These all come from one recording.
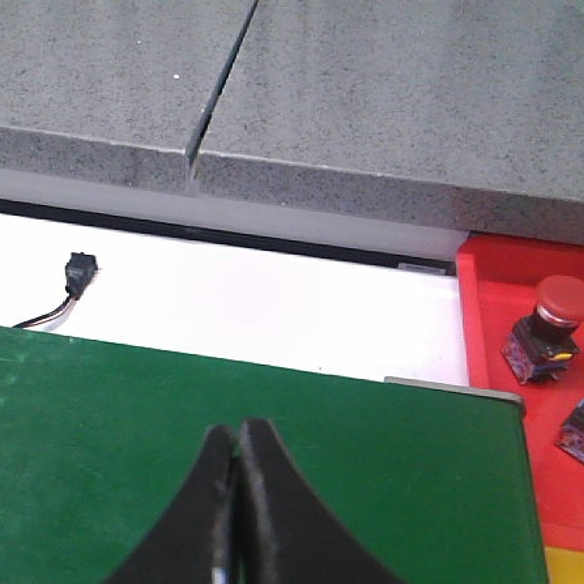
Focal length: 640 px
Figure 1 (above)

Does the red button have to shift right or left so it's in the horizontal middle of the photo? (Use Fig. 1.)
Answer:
Left
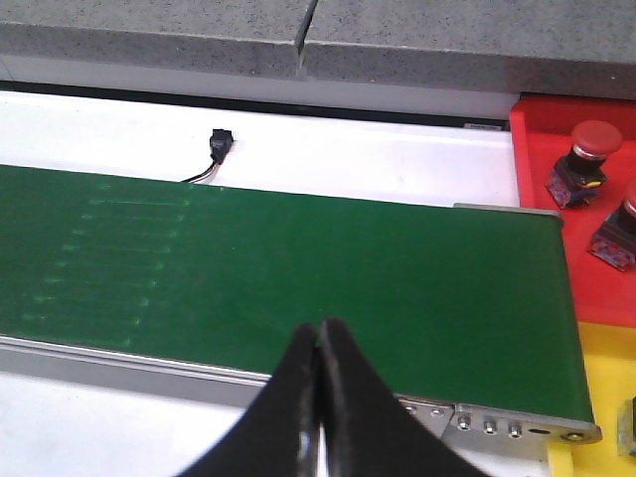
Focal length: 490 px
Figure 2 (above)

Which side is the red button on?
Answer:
Right
